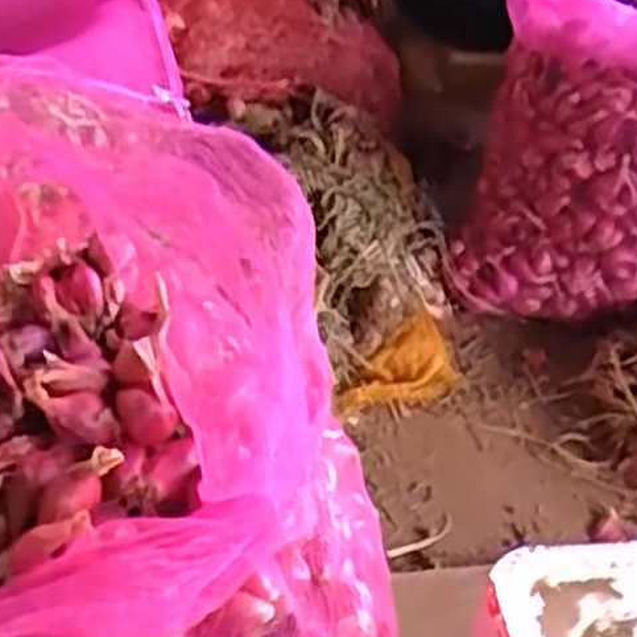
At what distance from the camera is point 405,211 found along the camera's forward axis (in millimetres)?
1341

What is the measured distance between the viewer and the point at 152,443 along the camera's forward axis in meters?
0.46

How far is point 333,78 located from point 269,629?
1.14 m

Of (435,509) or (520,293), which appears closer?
(435,509)

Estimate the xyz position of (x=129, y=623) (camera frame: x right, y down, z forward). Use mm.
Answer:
(-69, 112, 388)

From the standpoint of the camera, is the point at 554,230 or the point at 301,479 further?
the point at 554,230

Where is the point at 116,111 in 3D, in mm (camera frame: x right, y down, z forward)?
(-231, -238, 1196)

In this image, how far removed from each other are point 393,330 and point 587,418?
24.2cm

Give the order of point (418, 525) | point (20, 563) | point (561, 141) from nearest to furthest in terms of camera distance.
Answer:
point (20, 563), point (418, 525), point (561, 141)

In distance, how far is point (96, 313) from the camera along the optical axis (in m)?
0.54

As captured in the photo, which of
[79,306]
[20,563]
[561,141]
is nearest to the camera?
[20,563]

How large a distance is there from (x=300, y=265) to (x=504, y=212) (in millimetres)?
868

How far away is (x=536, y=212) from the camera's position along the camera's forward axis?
125.5 centimetres

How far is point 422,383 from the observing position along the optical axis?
3.903ft

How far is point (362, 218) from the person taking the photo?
1.23 meters

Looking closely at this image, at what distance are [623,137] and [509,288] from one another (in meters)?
0.24

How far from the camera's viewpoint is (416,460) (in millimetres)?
1120

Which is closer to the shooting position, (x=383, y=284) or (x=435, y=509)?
(x=435, y=509)

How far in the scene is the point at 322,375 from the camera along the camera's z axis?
452 mm

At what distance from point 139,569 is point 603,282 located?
0.94 meters

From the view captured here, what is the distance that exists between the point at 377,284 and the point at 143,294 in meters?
0.69

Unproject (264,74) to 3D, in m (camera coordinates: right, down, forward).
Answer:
(-0.074, -0.336, 1.427)

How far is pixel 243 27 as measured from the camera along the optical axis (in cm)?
140.5
